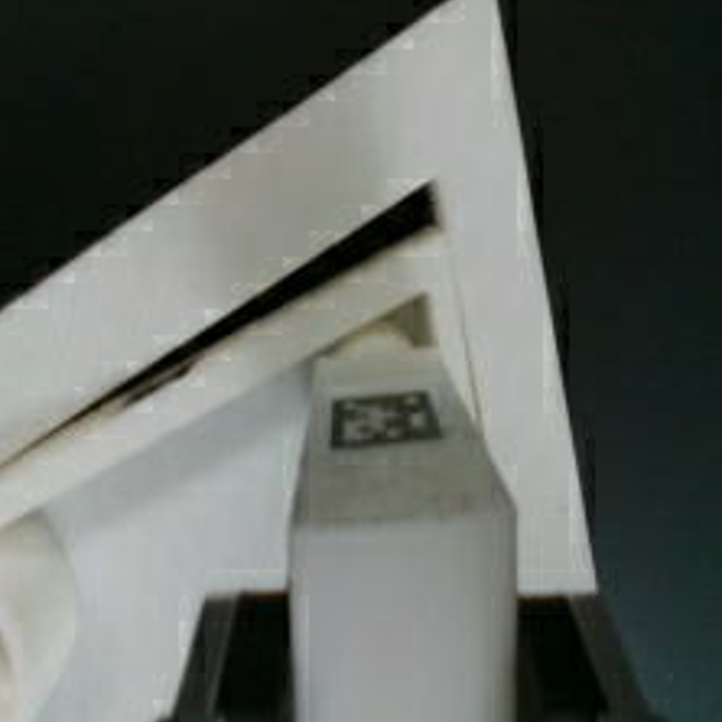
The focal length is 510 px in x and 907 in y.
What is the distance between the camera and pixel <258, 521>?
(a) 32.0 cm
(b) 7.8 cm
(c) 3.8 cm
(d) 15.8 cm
(d)
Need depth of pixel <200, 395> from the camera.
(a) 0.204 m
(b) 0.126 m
(b)
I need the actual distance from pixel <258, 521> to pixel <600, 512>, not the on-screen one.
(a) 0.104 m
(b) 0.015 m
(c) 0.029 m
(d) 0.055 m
(a)
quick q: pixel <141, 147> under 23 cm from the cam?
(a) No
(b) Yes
(b)
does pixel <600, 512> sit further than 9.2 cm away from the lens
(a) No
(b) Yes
(b)
